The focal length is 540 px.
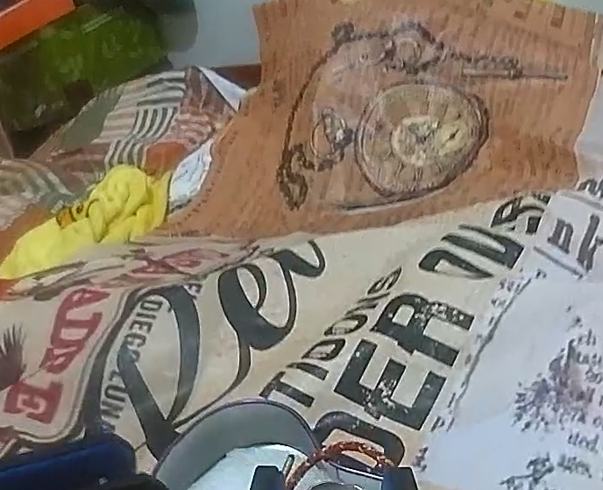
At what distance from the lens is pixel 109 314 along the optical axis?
30.1cm

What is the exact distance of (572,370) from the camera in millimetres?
208

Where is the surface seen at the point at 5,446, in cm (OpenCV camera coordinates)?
(-15.6, 9.7, 23.8)

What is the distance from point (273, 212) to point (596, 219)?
30.6 centimetres

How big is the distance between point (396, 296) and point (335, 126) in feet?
1.01

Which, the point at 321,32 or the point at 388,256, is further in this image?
the point at 321,32

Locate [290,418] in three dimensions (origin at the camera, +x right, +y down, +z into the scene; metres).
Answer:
(-0.004, 0.061, 0.186)

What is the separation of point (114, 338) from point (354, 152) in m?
0.31

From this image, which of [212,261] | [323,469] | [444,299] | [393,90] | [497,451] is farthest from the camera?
[393,90]

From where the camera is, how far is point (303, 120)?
546mm

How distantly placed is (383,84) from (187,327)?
346 millimetres

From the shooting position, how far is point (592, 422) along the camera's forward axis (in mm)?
184

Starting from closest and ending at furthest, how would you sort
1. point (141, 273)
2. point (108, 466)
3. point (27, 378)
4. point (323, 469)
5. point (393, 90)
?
1. point (108, 466)
2. point (323, 469)
3. point (27, 378)
4. point (141, 273)
5. point (393, 90)

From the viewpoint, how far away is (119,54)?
1529mm

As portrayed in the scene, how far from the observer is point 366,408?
220 mm

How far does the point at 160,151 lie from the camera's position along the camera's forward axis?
35.77 inches

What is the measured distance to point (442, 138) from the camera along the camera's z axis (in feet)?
1.61

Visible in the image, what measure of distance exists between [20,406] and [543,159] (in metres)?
0.40

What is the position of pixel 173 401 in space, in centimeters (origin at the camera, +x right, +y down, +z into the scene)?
(-6.6, 7.8, 26.3)

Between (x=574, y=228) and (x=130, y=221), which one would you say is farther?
(x=130, y=221)

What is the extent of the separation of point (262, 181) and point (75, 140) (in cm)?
66.7

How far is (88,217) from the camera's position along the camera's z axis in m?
0.56

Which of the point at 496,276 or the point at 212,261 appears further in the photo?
the point at 212,261
